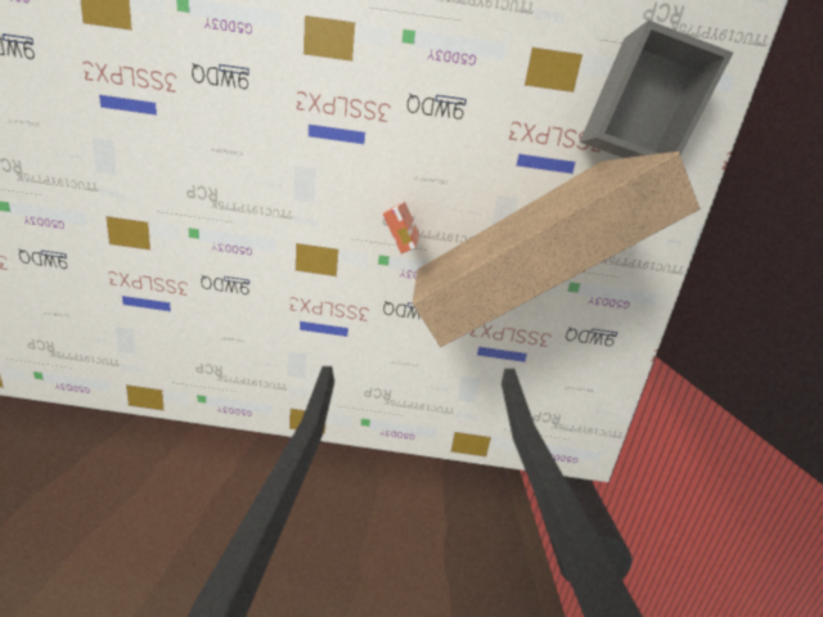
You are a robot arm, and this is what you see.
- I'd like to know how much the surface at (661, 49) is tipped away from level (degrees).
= 89
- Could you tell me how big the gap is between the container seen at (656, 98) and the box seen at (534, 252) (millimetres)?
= 9
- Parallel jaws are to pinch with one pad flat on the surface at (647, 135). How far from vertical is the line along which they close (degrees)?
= 0
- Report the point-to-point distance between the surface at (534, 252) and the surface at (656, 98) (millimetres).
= 201
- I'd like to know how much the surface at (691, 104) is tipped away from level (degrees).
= 90
